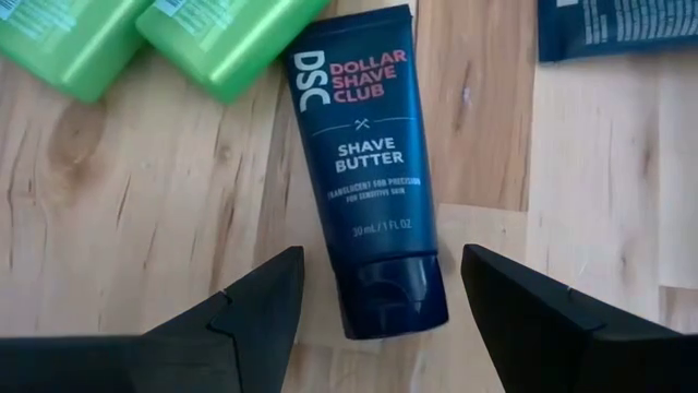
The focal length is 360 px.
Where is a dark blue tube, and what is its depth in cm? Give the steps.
Pixel: (350, 56)
Endpoints: (312, 181), (427, 167)
Apparent size = √((427 - 312)² + (181 - 167)²) = 116 px
Real size ≈ 3.3 cm
Depth = focal length × real size / apparent size = 360 × 3.3 / 116 = 10.2 cm
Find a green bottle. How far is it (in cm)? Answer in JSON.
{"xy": [221, 37], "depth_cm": 9.8}
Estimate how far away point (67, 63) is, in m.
0.104
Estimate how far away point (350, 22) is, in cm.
11.5
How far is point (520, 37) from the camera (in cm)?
12.3
